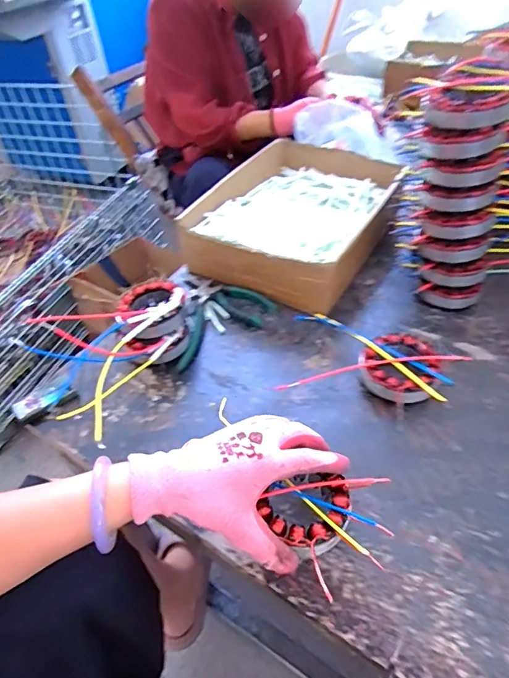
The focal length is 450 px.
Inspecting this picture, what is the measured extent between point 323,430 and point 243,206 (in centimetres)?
37.9

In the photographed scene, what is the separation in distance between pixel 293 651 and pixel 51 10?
191.1 centimetres

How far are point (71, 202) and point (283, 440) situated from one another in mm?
1267

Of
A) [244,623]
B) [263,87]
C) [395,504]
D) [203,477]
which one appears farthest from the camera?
[263,87]

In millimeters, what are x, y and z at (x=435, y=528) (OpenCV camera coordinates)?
(162, 170, 399)

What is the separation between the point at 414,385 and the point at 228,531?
25.9cm

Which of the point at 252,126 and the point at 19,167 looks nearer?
the point at 252,126

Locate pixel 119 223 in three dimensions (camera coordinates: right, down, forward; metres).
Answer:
(-0.399, -0.341, 1.317)

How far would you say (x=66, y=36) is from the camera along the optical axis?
160.6 centimetres

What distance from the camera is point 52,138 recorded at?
1337 millimetres

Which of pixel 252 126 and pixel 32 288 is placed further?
pixel 32 288

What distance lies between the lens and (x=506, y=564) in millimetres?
375

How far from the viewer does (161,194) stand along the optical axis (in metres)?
1.160

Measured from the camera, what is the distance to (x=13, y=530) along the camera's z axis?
0.303 metres

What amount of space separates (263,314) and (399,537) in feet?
1.042

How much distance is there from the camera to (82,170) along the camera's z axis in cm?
146.8

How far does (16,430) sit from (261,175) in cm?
91.0

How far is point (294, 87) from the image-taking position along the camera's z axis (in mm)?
1149

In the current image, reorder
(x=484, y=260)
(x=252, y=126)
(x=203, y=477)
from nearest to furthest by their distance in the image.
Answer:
(x=203, y=477)
(x=484, y=260)
(x=252, y=126)

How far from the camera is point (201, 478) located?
334 millimetres

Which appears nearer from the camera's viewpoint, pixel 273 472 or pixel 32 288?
pixel 273 472

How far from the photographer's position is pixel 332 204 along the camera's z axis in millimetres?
735

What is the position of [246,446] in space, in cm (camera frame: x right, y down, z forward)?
(-0.7, 8.6, 35.4)
